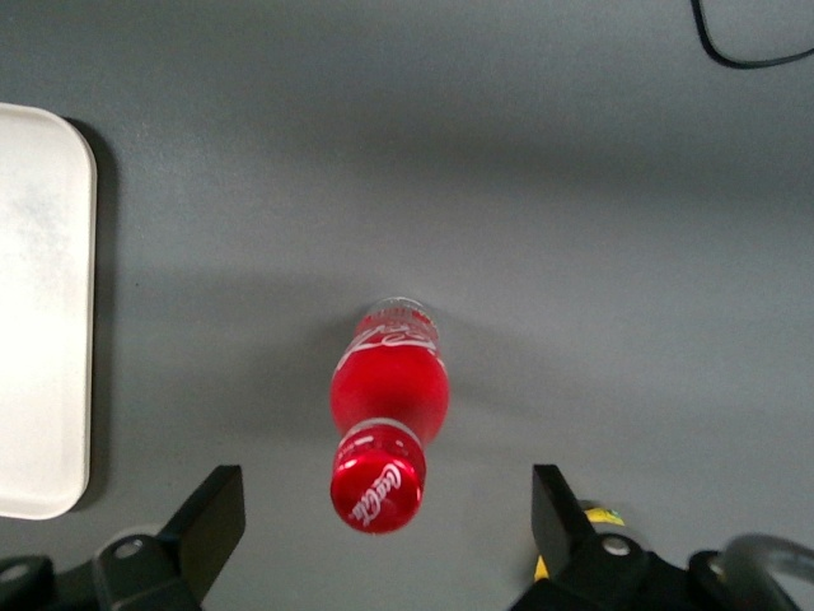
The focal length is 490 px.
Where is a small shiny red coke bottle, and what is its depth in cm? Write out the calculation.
Pixel: (391, 385)
Edges: (333, 415), (444, 415)
Size in the image = 444 − 333 = 111 px
Physical size ≈ 4.2 cm
Depth = focal length × physical size ÷ size in the image = 490 × 4.2 ÷ 111 = 18.5 cm
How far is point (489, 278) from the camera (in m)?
0.309
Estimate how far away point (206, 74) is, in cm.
28.9
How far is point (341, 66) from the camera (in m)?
0.289
